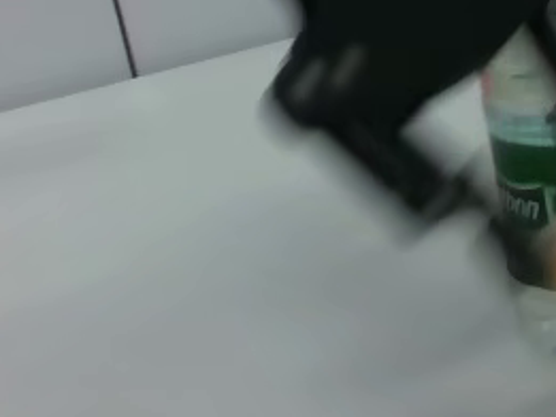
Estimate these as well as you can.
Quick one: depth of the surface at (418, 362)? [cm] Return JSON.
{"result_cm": 46.2}
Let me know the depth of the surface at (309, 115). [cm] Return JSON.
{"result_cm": 32.5}
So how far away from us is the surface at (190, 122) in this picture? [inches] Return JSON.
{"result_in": 31.1}
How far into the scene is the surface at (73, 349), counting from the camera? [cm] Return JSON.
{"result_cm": 53.3}
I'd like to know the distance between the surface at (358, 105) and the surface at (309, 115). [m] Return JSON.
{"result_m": 0.013}
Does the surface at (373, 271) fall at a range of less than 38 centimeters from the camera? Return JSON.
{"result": false}
